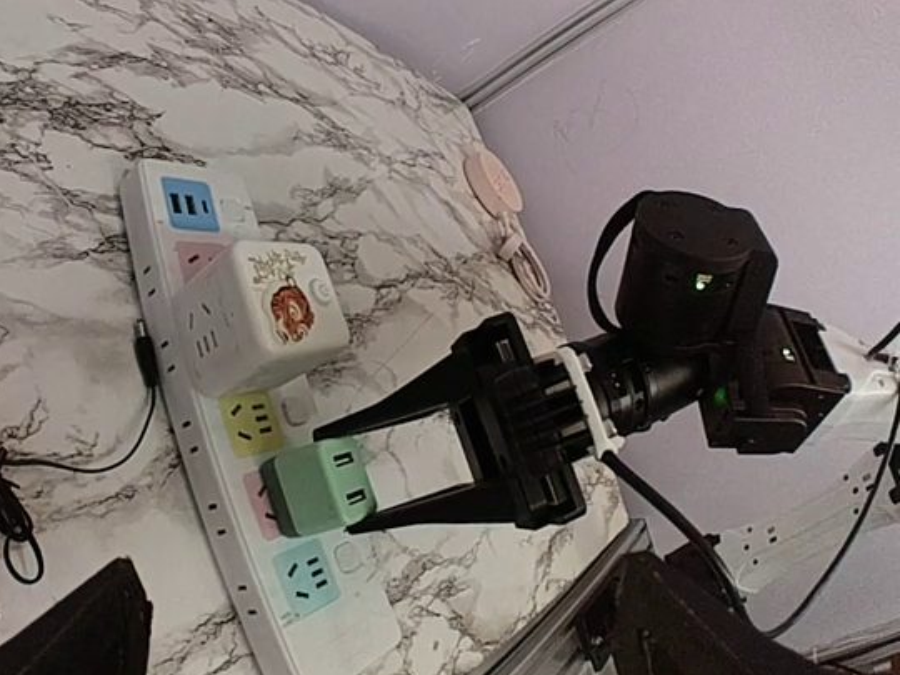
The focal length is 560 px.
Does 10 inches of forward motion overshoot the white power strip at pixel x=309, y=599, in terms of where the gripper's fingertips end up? yep
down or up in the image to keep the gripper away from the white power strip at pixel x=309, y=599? up
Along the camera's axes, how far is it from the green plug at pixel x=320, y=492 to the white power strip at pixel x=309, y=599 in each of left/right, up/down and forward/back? 0.3 inches to the left / 2.3 inches down / 0.2 inches forward
